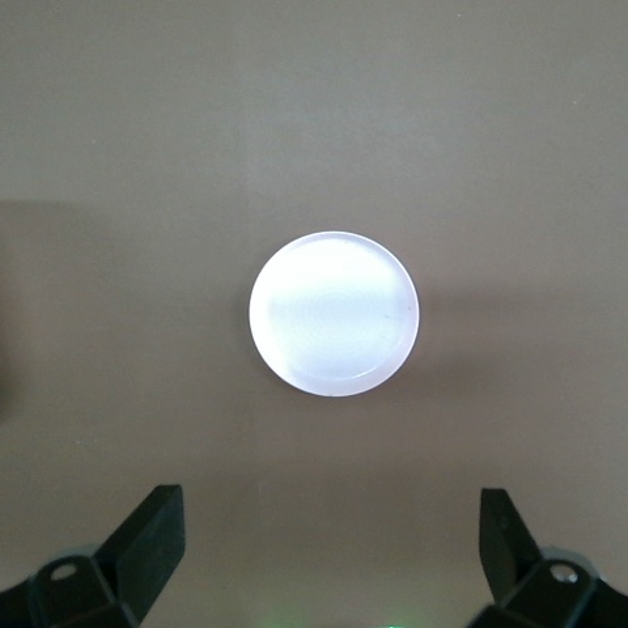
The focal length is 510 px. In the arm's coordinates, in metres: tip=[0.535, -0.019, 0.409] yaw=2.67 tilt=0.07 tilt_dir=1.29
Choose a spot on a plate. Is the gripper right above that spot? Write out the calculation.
Plate: pixel (334, 310)
Going straight down, the gripper lands at: (352, 302)
Gap right in the picture ≈ -0.021 m
Gap up in the picture ≈ -0.010 m
Picture right, in the arm's axes = (cos(yaw), sin(yaw)) = (cos(2.67), sin(2.67)) = (-0.891, 0.454)
Picture up, in the arm's axes = (-sin(yaw), cos(yaw)) = (-0.454, -0.891)
Move = gap right × picture right + gap up × picture up = -0.021 × (-0.891, 0.454) + (-0.010) × (-0.454, -0.891) = (0.023, -0.001) m
New position = tip + move = (0.535, -0.019) + (0.023, -0.001) = (0.558, -0.020) m
Length of the move = √(0.023² + (-0.001)²) = 0.023 m
Lined up (within 0.02 m)? 0.023 ≥ 0.02, so no
